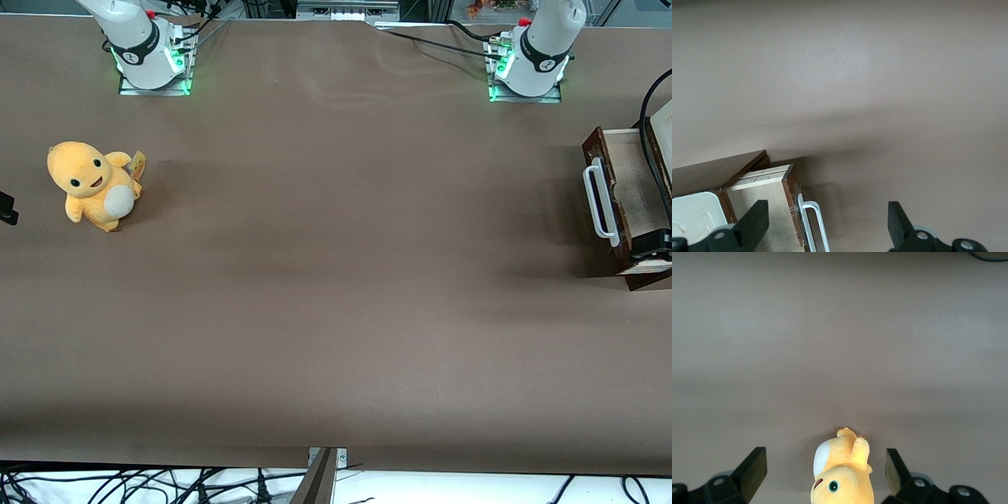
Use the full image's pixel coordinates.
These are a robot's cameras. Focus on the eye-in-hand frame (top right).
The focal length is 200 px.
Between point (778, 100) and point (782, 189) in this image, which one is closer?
point (782, 189)

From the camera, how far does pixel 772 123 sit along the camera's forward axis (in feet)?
1.72

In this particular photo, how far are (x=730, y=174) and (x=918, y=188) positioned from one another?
473 mm

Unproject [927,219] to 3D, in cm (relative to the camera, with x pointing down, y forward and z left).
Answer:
(26.4, 59.5, -25.2)

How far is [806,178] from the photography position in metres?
0.56

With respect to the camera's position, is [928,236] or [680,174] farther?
[680,174]

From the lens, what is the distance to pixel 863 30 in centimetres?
47.1

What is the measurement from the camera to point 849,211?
0.59m

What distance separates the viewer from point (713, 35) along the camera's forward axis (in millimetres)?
471

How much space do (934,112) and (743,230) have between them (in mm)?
510

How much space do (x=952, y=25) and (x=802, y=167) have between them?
20.12 inches

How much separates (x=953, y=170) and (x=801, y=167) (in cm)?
41.8

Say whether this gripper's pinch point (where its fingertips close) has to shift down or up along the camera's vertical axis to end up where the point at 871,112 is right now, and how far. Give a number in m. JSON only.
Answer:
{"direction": "up", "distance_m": 0.095}

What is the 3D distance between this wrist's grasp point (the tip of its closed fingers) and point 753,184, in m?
0.27

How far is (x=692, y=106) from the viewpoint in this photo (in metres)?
0.51

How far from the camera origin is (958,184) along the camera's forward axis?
56.9cm

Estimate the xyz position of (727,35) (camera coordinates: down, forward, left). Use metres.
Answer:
(-0.220, 0.471, 0.266)

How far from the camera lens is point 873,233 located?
0.61 meters

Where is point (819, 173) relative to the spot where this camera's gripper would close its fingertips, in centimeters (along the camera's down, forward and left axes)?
(6.9, 39.4, 4.9)

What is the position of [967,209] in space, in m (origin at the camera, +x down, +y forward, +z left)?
(0.234, 0.589, -0.366)

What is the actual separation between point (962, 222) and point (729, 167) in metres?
0.66

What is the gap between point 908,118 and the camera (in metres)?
0.52

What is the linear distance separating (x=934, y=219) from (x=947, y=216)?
1.52 inches

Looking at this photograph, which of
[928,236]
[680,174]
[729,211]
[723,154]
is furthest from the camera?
[723,154]

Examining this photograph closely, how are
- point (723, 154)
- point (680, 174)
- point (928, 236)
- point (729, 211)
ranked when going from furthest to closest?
point (723, 154) → point (680, 174) → point (729, 211) → point (928, 236)

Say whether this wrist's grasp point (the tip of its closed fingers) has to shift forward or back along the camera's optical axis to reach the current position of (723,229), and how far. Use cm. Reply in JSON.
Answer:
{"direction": "back", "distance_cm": 5.8}

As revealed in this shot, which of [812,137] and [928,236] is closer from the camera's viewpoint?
[928,236]
